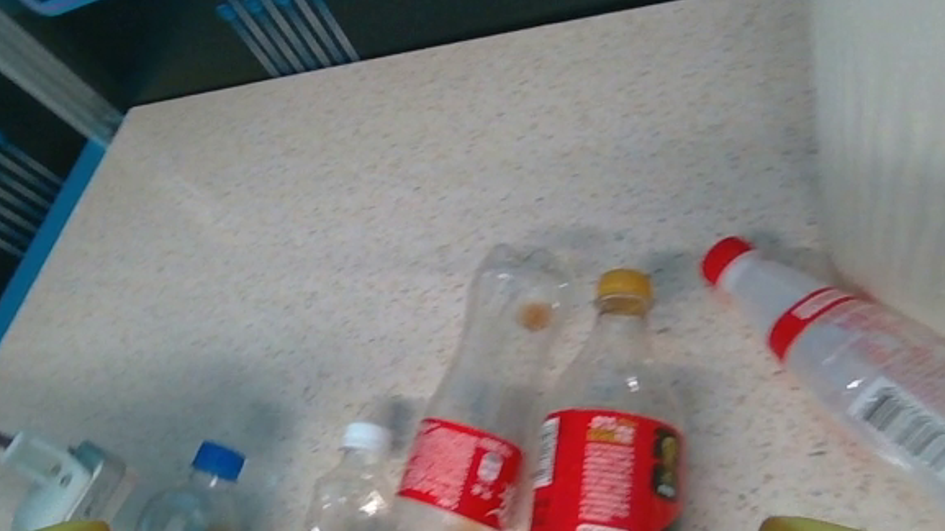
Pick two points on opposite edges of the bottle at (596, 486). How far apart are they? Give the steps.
True span ≈ 6.7 cm
Endpoints: (533, 481), (680, 494)
Span in pixels = √((680 - 533)² + (494 - 481)²) = 148 px
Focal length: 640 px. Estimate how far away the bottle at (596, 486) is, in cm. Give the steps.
Depth = focal length · true span / span in pixels = 640 · 6.7 / 148 = 29.0 cm
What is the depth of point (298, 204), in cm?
58.8
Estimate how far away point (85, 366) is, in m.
0.622
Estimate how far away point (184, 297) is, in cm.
60.3
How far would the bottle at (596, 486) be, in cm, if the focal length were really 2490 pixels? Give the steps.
Depth = focal length · true span / span in pixels = 2490 · 6.7 / 148 = 112.7 cm
